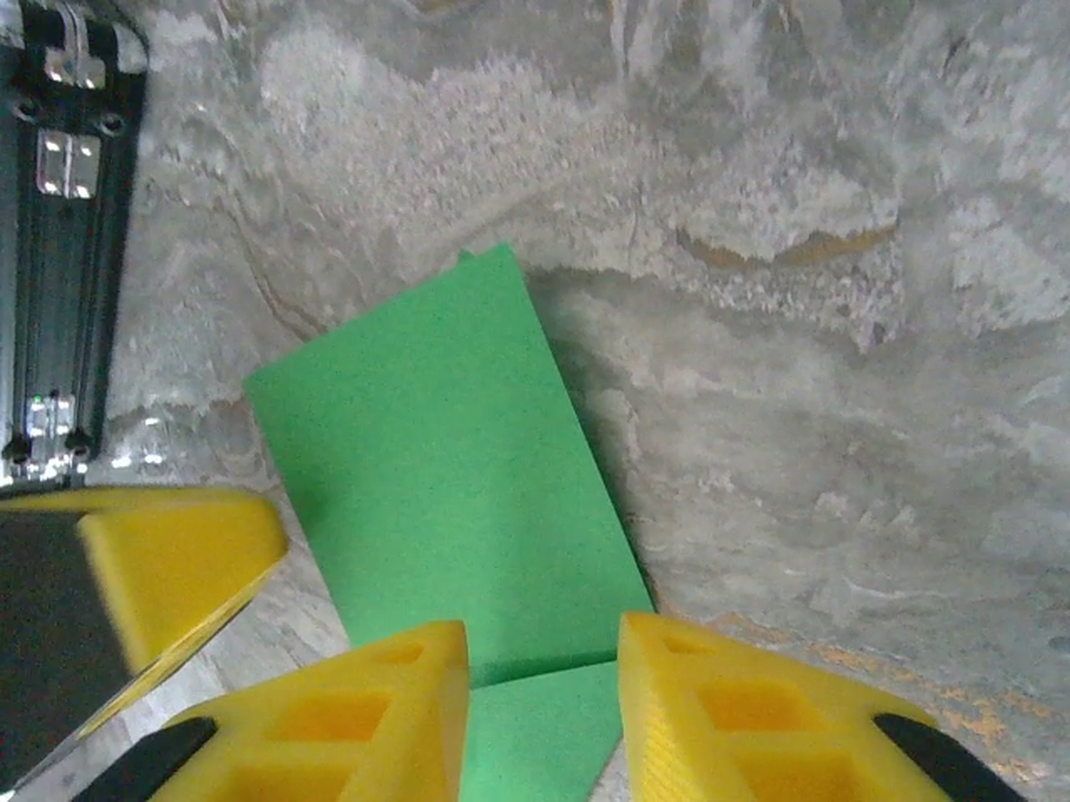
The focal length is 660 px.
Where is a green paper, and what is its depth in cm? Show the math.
Pixel: (437, 463)
Edges: (374, 309), (520, 675)
Size in the image = sqrt((520 - 374)^2 + (675 - 309)^2) = 394 px
Physical size ≈ 9.6 cm
Depth = focal length * physical size / size in the image = 660 * 9.6 / 394 = 16.1 cm
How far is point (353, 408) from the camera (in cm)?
16.7
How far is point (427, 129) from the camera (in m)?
0.179
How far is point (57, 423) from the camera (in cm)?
41.1
